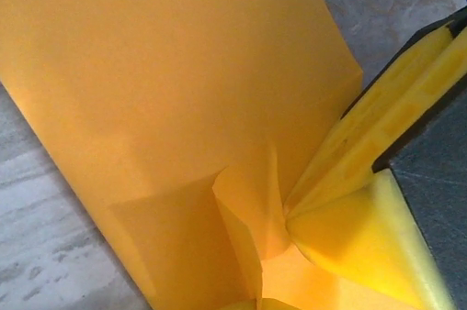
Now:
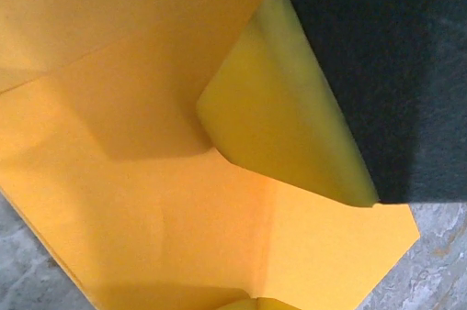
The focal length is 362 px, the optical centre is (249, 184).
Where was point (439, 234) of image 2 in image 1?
hidden
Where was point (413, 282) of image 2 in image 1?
out of view
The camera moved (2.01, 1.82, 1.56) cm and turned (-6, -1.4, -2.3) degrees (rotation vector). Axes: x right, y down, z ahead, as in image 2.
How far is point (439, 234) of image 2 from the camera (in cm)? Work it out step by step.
Match in image 1: hidden, so can't triangulate
Depth by eye ~ 13.8 cm
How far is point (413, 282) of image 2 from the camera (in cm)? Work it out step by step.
Match in image 1: out of view, so can't triangulate
Depth by eye ~ 13.1 cm
